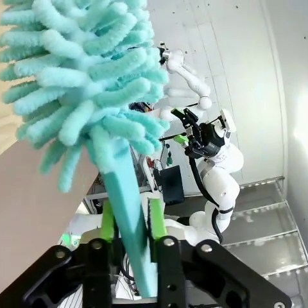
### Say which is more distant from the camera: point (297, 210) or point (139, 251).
Point (297, 210).

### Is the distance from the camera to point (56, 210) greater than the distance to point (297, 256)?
no

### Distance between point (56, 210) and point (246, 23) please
Around 10.5 ft, point to point.

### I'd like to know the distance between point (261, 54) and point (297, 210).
Roughly 7.9 ft in a straight line.

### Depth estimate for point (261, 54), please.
9.3 ft.

